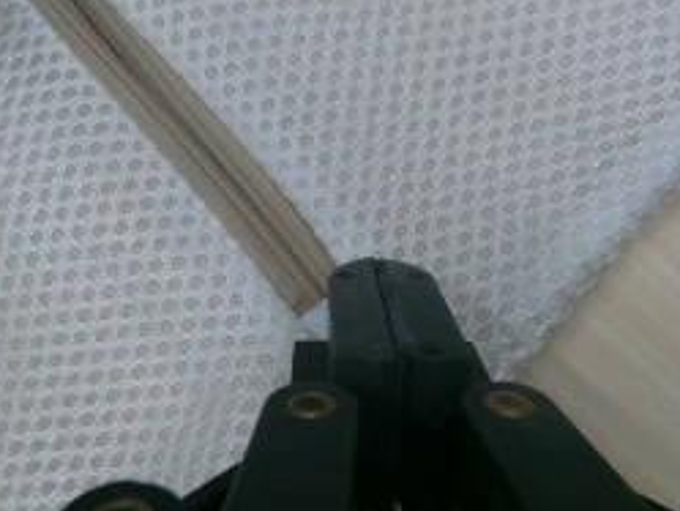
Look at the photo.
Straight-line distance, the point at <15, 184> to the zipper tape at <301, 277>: 7.1 centimetres.
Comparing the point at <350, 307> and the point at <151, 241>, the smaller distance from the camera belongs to the point at <350, 307>.
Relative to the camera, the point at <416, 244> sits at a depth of 10.1 centimetres.
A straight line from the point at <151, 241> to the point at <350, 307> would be 5.7 centimetres long.
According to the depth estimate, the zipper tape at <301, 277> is 10.2 centimetres from the camera.
